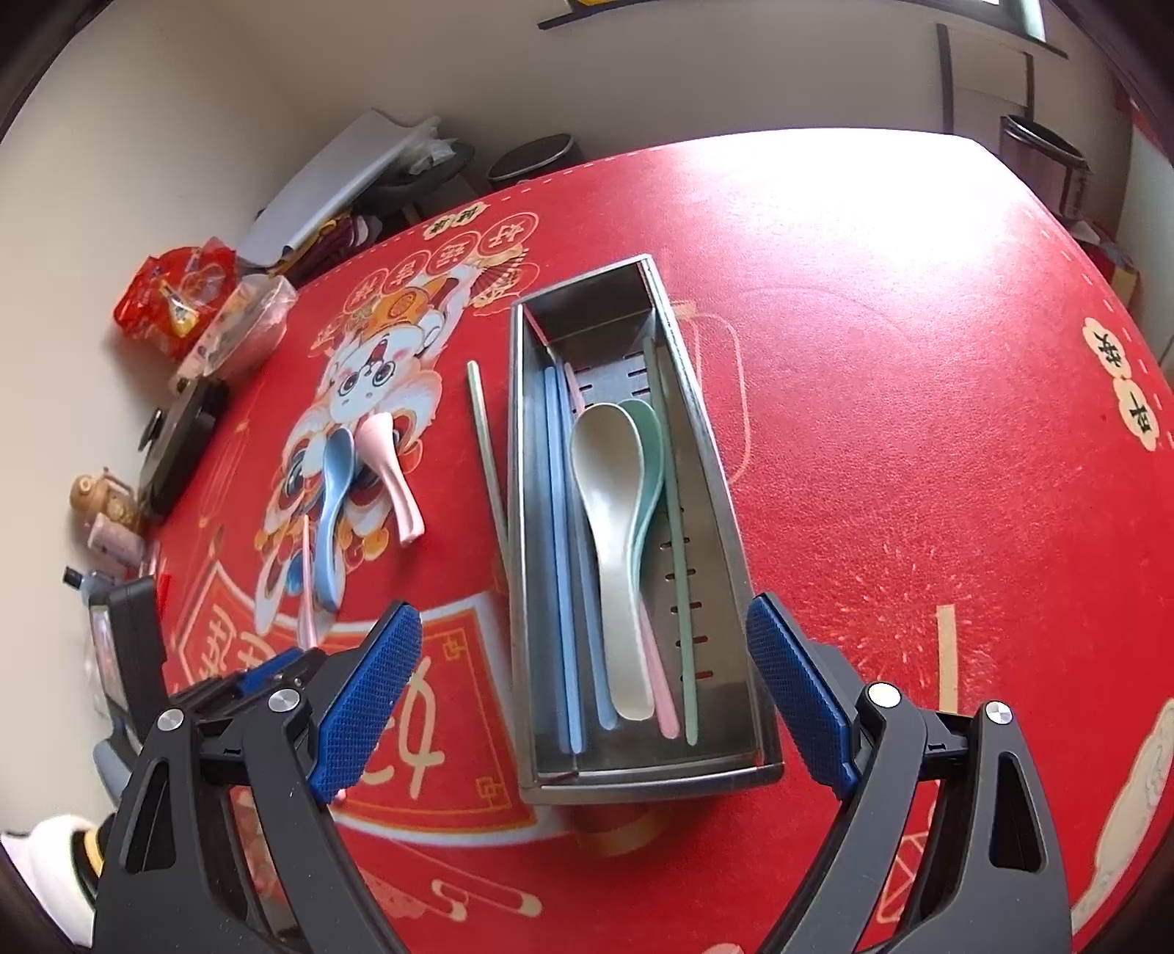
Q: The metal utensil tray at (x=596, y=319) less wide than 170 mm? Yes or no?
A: yes
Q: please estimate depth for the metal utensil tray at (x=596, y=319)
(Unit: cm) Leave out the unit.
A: 29.3
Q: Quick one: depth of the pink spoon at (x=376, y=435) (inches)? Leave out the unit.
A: 12.2
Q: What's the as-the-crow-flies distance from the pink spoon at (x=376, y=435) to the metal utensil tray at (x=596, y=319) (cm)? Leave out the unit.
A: 17.9
